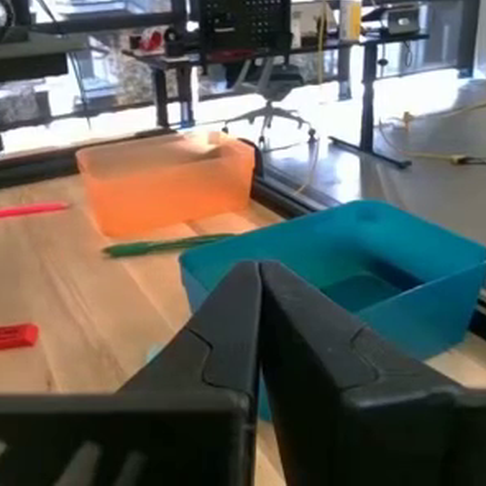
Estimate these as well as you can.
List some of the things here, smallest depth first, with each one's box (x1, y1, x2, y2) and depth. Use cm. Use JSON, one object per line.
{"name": "green pen", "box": [103, 233, 235, 258], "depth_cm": 51.4}
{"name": "orange plastic bin", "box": [77, 133, 254, 236], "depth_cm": 54.5}
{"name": "office chair", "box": [223, 57, 317, 144], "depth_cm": 376.7}

